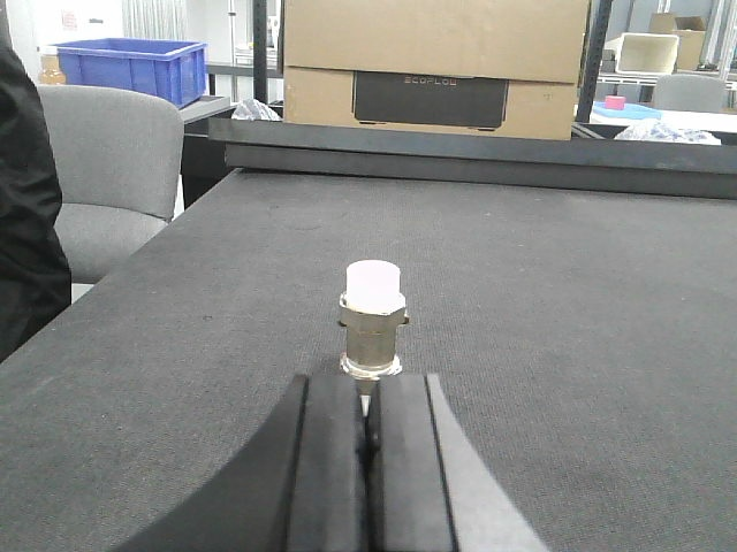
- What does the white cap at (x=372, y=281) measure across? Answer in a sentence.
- It's about 30 millimeters across.
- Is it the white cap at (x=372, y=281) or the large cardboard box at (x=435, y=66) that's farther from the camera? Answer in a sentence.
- I'd go with the large cardboard box.
